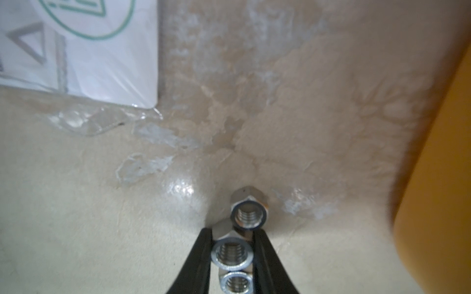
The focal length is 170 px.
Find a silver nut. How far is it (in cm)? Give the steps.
Location: (249, 203)
Edge pixels: (249, 186), (249, 229)
Span in the image = 229 - 186 = 43 px
Actual span ≈ 2.1 cm
Distance from the camera = focal length × actual span / span in the image = 170 × 2.1 / 43 = 8.3 cm
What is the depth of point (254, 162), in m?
0.084
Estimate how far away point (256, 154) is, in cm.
8.3
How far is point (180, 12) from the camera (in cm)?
6.4
